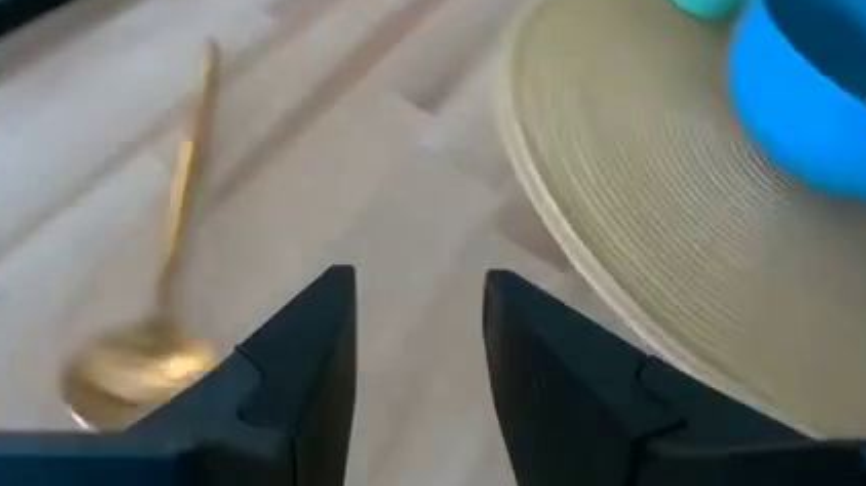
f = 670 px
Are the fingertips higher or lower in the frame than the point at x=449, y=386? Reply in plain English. The fingertips are higher in the frame.
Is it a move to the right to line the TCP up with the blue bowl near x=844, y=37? Yep.
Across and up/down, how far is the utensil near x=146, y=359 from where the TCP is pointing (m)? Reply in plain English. In the wrist camera view, aligning the jaws with the utensil near x=146, y=359 takes a move of 0.094 meters left and 0.089 meters down.
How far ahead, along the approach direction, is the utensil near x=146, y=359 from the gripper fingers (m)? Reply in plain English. The approach depth from the fingertips to the utensil near x=146, y=359 is about 0.114 meters.
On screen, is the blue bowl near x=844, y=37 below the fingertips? Nope.
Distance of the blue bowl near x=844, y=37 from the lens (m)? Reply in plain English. The range from the camera to the blue bowl near x=844, y=37 is 0.416 meters.
